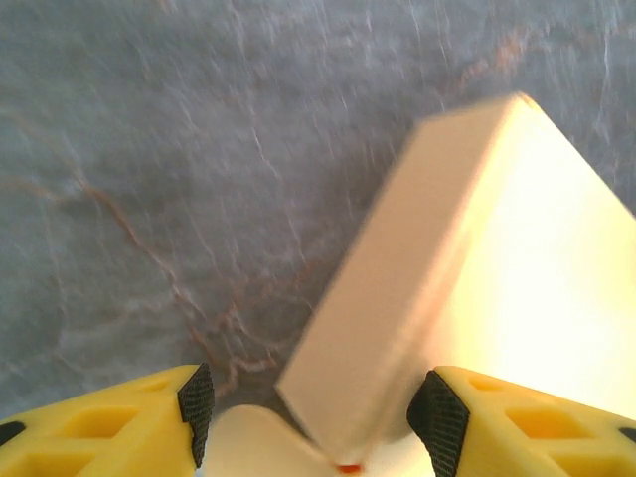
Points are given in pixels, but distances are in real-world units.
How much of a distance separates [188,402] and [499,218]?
0.08 metres

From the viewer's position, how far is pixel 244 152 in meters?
0.11

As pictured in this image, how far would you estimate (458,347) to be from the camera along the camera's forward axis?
0.10 metres

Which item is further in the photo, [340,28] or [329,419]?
[340,28]

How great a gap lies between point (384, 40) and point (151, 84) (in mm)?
75

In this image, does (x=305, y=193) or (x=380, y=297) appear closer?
(x=380, y=297)

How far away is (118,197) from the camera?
0.10 metres

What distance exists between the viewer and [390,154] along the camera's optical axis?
0.13 meters

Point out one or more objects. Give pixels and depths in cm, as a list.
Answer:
- box [397,288]: 9.7 cm

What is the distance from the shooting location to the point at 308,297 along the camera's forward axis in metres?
0.12

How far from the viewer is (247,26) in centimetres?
10.9

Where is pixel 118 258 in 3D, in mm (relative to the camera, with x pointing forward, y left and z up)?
(101, 51, -5)

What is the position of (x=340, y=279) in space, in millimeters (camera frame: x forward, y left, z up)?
(123, -9, -13)

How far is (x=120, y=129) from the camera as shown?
0.10m

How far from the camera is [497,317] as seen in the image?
99mm

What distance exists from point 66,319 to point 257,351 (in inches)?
2.07

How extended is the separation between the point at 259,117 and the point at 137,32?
0.04m
